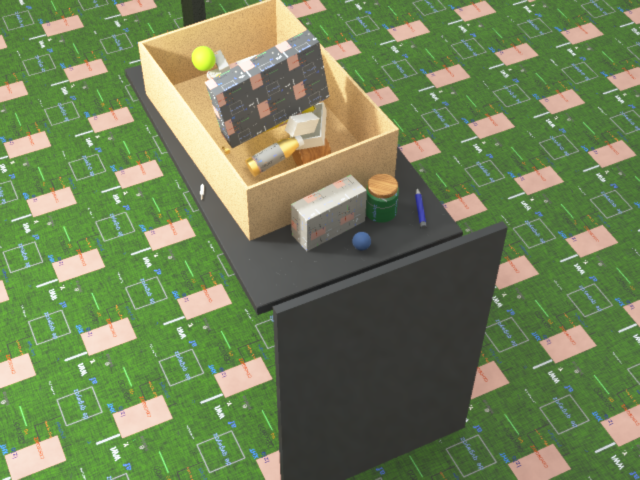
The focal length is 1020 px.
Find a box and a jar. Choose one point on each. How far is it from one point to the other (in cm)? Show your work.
Box: pixel (269, 88), depth ≈ 235.5 cm
Jar: pixel (382, 198), depth ≈ 236.2 cm
Gap in the image plane ≈ 36.3 cm
Depth gap = 236.2 - 235.5 = 0.7 cm
Distance = sqrt(gap in the image plane^2 + depth gap^2) = sqrt(36.3^2 + 0.7^2) = 36.3 cm
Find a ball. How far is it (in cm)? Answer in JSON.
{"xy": [361, 241], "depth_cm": 233.8}
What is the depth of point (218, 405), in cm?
288.5
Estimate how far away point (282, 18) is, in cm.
273.8
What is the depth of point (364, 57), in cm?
391.7
